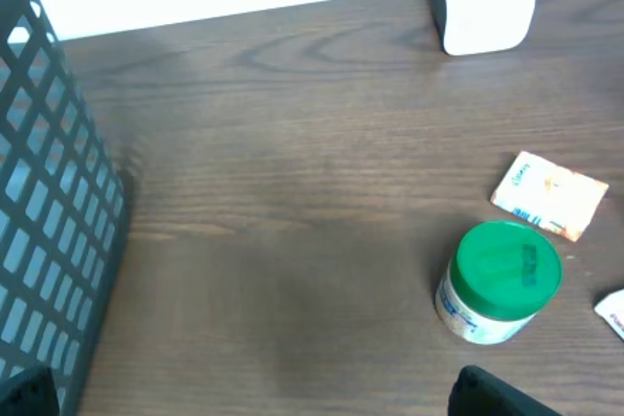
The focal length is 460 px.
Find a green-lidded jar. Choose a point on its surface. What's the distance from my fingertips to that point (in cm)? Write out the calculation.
Where the fingertips would meet: at (246, 391), depth: about 9.5 cm
Green-lidded jar: at (499, 283), depth: about 30.3 cm
Ahead = object depth - fingertip depth = 30.3 - 9.5 = 20.8 cm
Right of the fingertips: about 16.6 cm
Down from the fingertips: about 0.3 cm
Total distance = sqrt(ahead^2 + right^2 + down^2) = sqrt(20.8^2 + 16.6^2 + 0.3^2) = 26.6 cm
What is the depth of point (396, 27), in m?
0.558
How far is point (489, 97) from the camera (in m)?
0.482
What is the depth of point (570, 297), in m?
0.370
